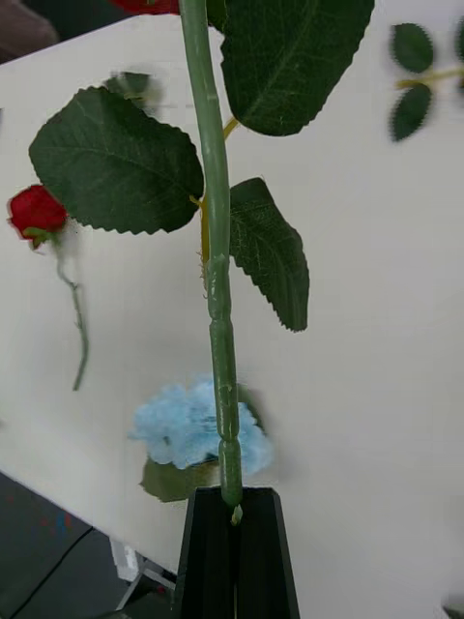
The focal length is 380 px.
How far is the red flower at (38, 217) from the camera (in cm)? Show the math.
Actual size ≈ 6.3 cm
Opposite edges: (19, 194), (50, 231)
Size in pixels = sqrt((50 - 19)^2 + (231 - 194)^2) = 48 px
Distance from the camera = focal length * actual size / size in pixels = 380 * 6.3 / 48 = 49.9 cm
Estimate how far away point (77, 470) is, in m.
0.61
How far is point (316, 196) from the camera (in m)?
0.37
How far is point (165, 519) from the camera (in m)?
0.52
